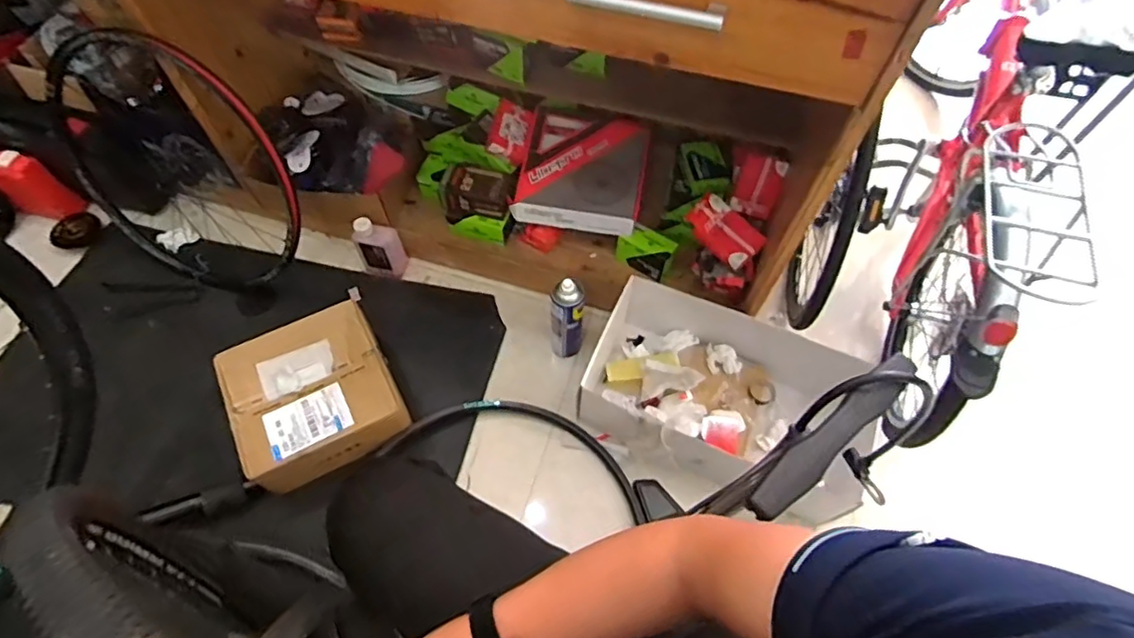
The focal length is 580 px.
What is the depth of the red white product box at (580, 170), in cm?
118.7
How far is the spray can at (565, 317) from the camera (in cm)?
115.0
